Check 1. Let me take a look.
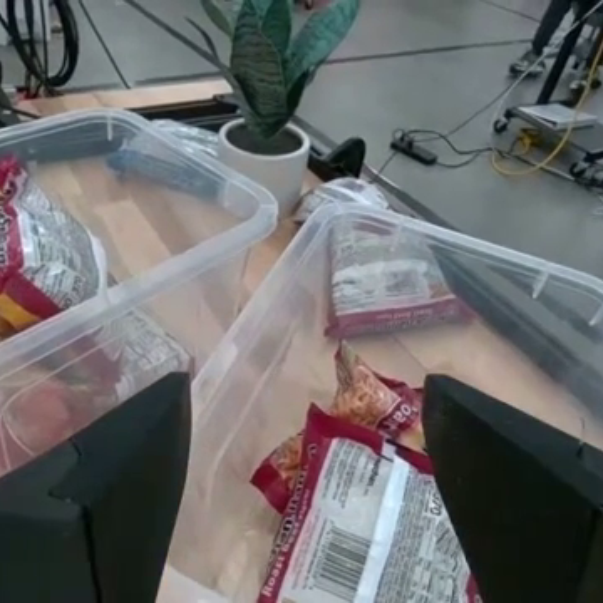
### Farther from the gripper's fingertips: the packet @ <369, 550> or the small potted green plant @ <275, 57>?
small potted green plant

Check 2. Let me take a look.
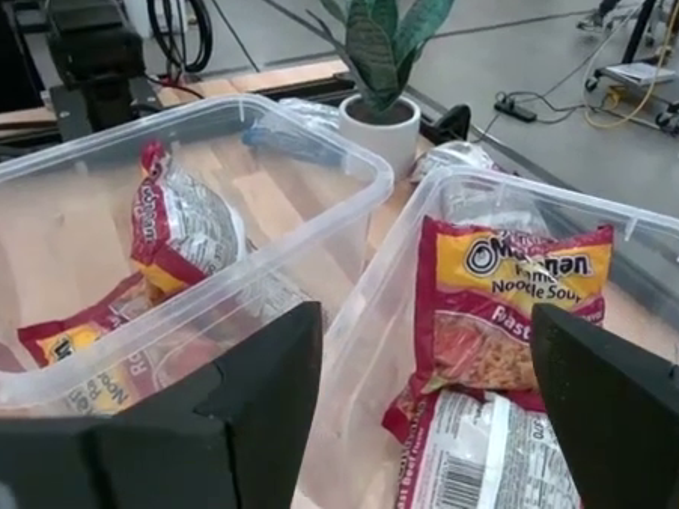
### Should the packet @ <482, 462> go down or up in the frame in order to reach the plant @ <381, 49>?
up

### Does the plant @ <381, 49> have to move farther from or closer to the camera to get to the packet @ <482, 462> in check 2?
closer

